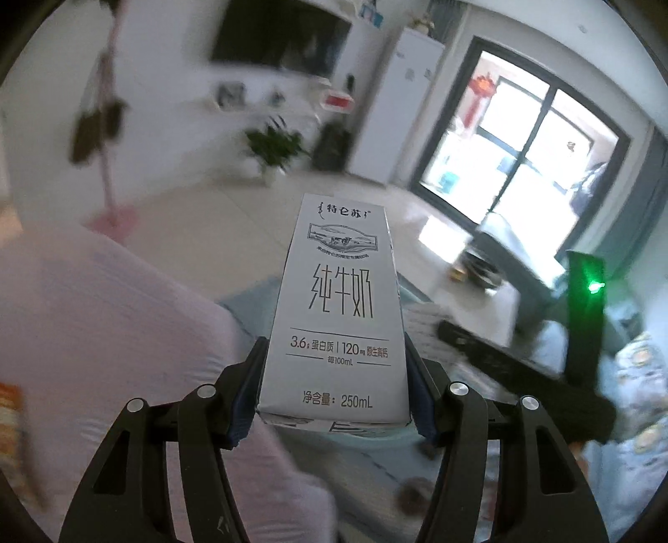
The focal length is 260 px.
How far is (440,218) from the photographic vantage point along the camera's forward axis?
256.4 cm

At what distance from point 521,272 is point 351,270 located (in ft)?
5.512

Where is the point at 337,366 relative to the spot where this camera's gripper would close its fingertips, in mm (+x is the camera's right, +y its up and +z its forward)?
(2, 1, -36)

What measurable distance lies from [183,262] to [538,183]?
3.284 m

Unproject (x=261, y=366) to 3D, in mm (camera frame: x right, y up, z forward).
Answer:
(-28, -35, 93)

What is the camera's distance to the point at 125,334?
131 mm

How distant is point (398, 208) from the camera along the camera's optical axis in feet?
7.670

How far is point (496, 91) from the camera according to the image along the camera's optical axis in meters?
2.496

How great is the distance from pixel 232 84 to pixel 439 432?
6.175 feet

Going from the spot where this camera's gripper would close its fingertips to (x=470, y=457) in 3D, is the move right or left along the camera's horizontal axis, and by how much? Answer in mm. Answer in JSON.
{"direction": "right", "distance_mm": 35}

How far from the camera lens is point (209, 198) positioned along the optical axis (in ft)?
4.994

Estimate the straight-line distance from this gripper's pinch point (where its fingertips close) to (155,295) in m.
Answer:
0.140

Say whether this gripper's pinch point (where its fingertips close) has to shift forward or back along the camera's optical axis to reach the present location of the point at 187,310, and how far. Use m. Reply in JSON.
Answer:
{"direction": "forward", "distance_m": 0.038}

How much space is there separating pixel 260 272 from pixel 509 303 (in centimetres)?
119.7

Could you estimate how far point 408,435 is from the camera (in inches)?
9.04

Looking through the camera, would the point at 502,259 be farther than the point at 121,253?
Yes

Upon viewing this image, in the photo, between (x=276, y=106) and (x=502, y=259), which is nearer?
(x=502, y=259)

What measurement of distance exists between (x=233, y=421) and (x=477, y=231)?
185.0 cm

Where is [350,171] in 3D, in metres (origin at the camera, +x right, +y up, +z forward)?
(0.167, 1.076, 2.475)

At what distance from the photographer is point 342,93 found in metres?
1.823

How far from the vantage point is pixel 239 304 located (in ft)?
1.913

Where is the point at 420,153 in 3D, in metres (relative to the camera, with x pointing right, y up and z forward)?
(1.003, 1.426, 2.626)

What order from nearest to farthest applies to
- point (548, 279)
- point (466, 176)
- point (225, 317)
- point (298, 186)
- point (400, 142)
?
1. point (225, 317)
2. point (548, 279)
3. point (298, 186)
4. point (400, 142)
5. point (466, 176)

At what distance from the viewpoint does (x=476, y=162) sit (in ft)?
9.619

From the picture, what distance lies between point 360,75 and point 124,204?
229.3 centimetres

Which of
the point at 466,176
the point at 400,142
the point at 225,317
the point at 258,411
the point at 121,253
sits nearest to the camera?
the point at 258,411

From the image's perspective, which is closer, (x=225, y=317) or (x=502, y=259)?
(x=225, y=317)
